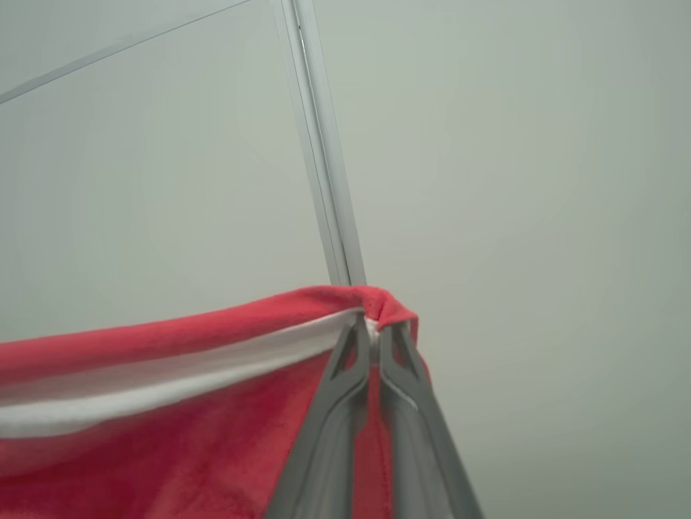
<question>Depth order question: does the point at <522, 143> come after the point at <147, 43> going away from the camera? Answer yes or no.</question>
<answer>no</answer>
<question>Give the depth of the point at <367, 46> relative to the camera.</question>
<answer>About 25.4 inches from the camera.</answer>
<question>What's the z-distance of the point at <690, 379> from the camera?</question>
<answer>Close to 21.2 inches.</answer>
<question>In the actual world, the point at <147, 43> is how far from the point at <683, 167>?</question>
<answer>Around 38.4 inches, point to point.</answer>
